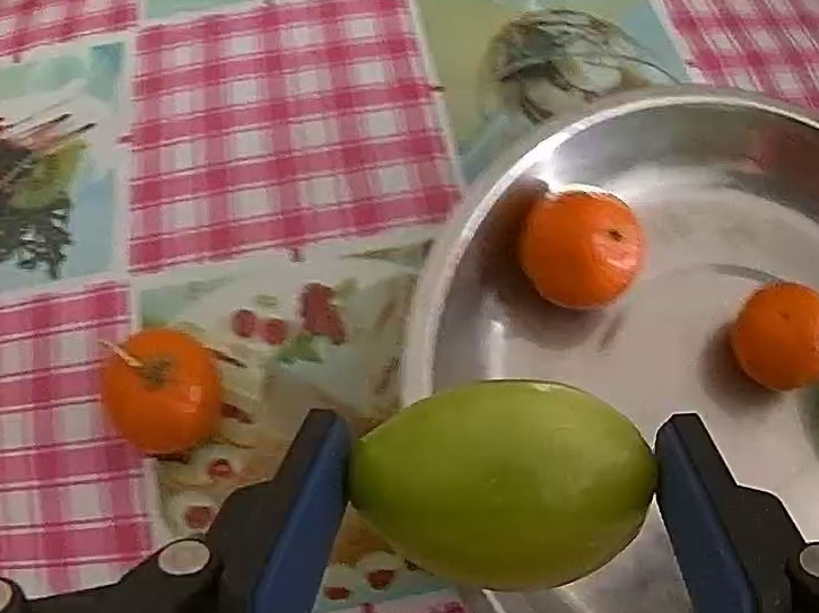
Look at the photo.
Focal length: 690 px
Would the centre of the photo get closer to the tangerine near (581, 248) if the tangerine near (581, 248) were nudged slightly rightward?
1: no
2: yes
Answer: 1
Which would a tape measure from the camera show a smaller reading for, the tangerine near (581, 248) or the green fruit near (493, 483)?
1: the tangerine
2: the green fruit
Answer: 2
